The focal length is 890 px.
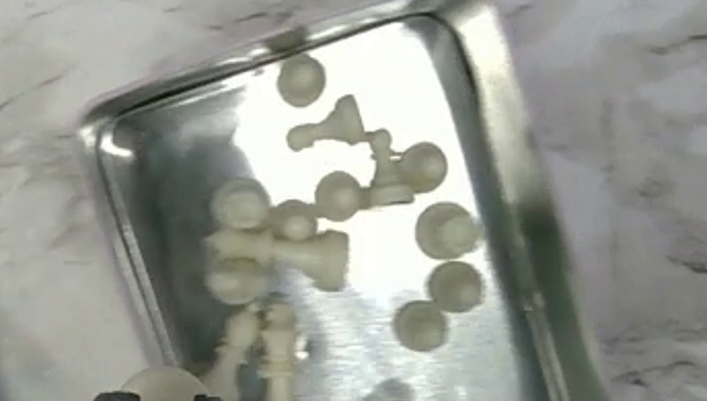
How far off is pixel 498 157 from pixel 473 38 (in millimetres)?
37

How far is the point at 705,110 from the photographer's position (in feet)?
0.981

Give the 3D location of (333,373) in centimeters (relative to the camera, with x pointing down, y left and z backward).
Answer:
(5.5, 0.7, -28.3)

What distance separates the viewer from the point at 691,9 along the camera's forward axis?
0.978ft

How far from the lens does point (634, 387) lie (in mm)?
298

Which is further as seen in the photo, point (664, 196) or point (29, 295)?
point (664, 196)

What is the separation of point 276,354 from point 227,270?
3.0 centimetres

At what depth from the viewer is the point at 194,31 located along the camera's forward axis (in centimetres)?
27.8

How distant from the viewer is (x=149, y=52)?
27.7cm

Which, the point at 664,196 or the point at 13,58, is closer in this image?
the point at 13,58

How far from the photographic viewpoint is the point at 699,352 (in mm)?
300

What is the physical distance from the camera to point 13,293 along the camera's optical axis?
271 mm

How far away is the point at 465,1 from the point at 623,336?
0.380 feet

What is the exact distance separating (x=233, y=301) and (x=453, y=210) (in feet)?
0.238

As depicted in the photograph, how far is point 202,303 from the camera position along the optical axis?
0.907 ft

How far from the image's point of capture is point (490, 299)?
289mm

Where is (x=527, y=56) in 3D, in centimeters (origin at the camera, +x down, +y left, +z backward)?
(-4.3, -5.1, -29.2)

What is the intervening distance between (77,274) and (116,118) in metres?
0.051

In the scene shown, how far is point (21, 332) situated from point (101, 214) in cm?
4.6

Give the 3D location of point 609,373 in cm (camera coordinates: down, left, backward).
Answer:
(5.6, -8.0, -29.7)
